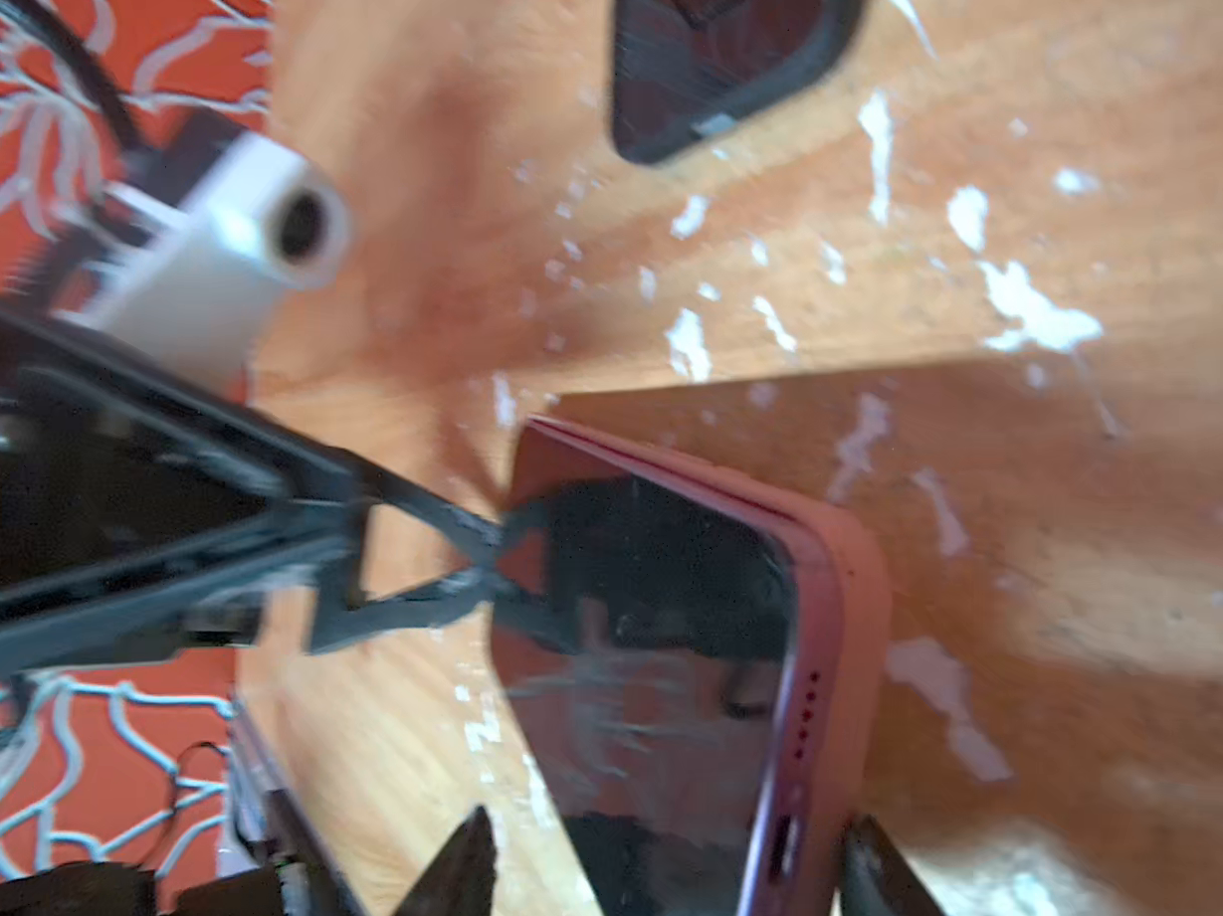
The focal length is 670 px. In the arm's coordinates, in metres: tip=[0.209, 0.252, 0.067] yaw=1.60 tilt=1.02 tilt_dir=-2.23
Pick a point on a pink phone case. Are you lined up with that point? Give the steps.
Pink phone case: at (829, 688)
Spot straight below the gripper: (697, 835)
Gap right in the picture ≈ 0.022 m
Gap up in the picture ≈ 0.022 m
Picture right, in the arm's axes = (cos(yaw), sin(yaw)) = (cos(1.60), sin(1.60)) = (-0.029, 1.000)
Picture up, in the arm's axes = (-sin(yaw), cos(yaw)) = (-1.000, -0.029)
Move = gap right * picture right + gap up * picture up = 0.022 * (-0.029, 1.000) + 0.022 * (-1.000, -0.029) = (-0.023, 0.021) m
New position = tip + move = (0.209, 0.252) + (-0.023, 0.021) = (0.186, 0.273) m
Length of the move = sqrt((-0.023)^2 + 0.021^2) = 0.031 m
Lined up (within 0.02 m)? 0.031 >= 0.02, so no
